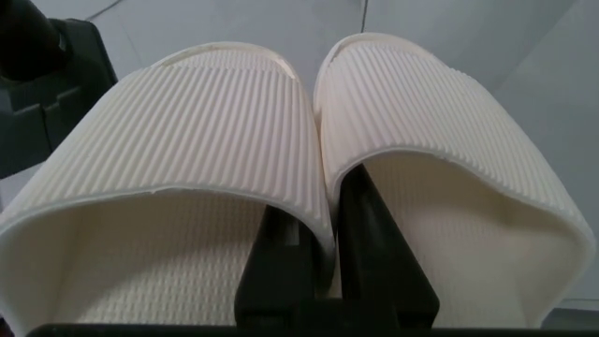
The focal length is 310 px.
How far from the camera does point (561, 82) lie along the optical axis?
12.29 inches

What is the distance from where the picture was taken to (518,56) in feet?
1.115

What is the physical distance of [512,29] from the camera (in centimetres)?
33.4

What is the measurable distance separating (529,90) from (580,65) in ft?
0.192

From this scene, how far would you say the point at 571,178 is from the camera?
349mm

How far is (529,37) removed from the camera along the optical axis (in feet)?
1.055

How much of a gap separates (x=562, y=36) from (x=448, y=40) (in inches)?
5.75

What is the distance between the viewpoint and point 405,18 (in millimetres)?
472

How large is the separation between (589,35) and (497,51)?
0.094m

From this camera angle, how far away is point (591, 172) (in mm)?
325

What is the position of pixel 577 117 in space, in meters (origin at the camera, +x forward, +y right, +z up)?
(0.313, 0.292, 0.051)

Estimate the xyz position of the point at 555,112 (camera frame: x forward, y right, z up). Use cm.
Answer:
(33.1, 28.3, 5.9)

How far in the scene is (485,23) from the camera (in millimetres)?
359

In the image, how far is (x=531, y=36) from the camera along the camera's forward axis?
31.9cm

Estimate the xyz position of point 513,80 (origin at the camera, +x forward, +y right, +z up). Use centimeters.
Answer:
(36.0, 25.8, 10.2)
